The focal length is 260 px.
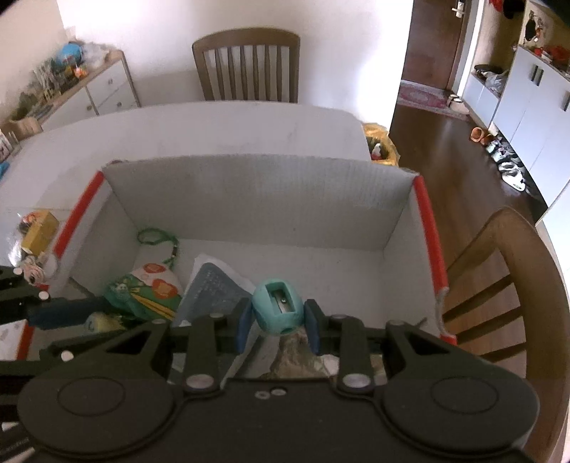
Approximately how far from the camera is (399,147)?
1525 millimetres

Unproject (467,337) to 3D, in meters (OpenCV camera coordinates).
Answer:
(0.330, 0.164, 0.358)

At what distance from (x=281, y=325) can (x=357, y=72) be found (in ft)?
3.781

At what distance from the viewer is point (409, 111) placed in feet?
5.926

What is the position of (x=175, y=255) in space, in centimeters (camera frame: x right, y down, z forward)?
(-10.8, 1.3, 26.4)

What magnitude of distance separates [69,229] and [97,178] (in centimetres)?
5.8

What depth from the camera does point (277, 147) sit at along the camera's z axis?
365mm

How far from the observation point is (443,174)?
1.389 m

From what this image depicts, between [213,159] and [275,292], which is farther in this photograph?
[213,159]

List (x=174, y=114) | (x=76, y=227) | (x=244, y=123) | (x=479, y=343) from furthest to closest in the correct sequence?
(x=479, y=343), (x=174, y=114), (x=244, y=123), (x=76, y=227)

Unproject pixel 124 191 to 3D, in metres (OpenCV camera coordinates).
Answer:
(-0.148, -0.050, 0.221)

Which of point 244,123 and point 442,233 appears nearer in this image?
point 244,123

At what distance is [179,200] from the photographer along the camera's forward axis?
0.232m

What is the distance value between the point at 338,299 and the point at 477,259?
29.7 centimetres

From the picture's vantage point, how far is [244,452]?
1.39 inches

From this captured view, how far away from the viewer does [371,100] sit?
102.5 cm

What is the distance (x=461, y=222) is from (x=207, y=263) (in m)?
1.435

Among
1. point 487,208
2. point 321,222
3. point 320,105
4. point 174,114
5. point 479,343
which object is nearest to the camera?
point 321,222

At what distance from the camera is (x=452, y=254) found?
3.535 feet

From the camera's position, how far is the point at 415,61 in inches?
74.82

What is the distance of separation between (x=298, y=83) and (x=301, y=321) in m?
1.070

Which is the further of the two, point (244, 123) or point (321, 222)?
point (244, 123)

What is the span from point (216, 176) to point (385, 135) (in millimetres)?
1125
